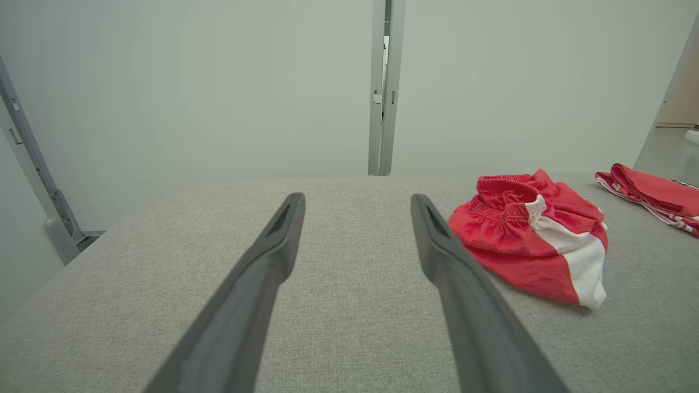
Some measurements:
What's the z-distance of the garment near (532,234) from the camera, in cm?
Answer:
approx. 27.2 centimeters
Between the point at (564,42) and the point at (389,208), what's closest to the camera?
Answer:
the point at (389,208)
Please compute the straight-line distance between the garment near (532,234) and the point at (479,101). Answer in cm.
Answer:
approx. 64.4 centimeters
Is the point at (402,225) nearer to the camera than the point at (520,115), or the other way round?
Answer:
the point at (402,225)
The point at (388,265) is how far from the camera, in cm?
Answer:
approx. 30.4 centimeters
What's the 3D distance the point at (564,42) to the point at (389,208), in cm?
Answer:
approx. 79.2 centimeters
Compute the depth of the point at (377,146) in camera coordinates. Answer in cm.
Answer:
approx. 83.8 centimeters
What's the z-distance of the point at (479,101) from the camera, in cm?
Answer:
approx. 79.9 centimeters
